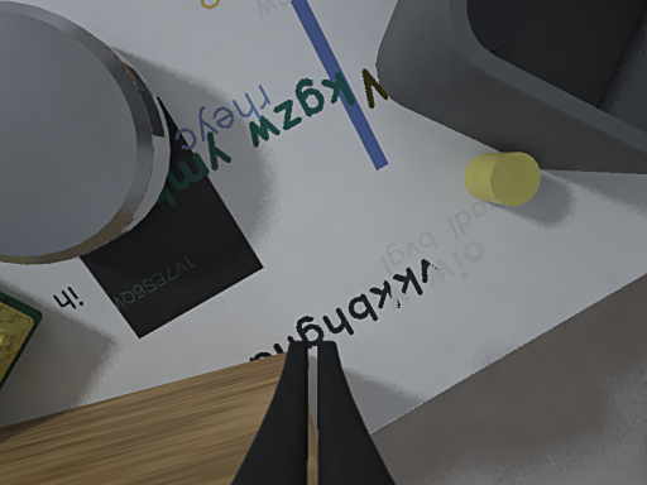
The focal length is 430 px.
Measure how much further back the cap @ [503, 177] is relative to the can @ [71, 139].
Around 33 mm, I think.
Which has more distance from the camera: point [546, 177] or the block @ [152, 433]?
I think point [546, 177].
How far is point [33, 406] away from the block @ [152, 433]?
It comes to 73 mm.
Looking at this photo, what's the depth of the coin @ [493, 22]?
The coin @ [493, 22] sits about 179 mm away.
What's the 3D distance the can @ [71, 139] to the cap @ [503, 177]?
~159 mm
